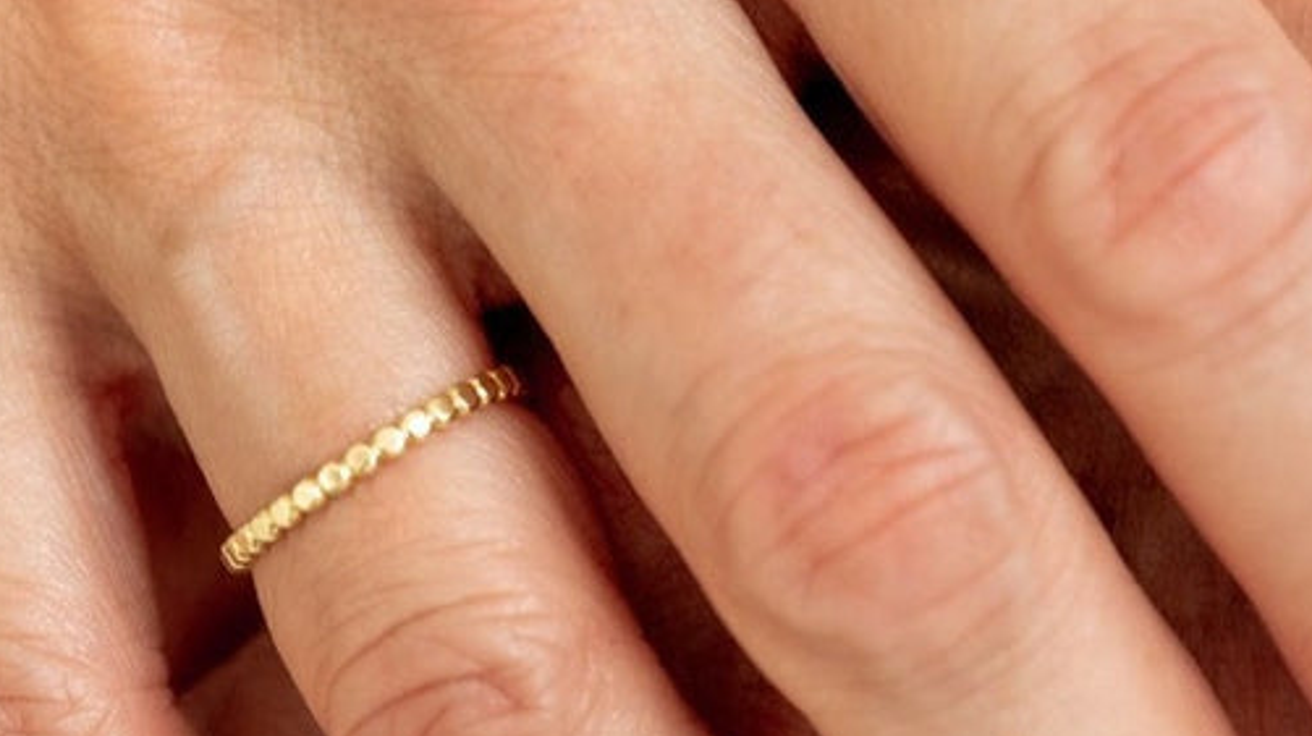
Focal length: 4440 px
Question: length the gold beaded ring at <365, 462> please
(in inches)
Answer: 0.7in

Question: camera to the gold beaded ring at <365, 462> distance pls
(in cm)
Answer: 24.3cm

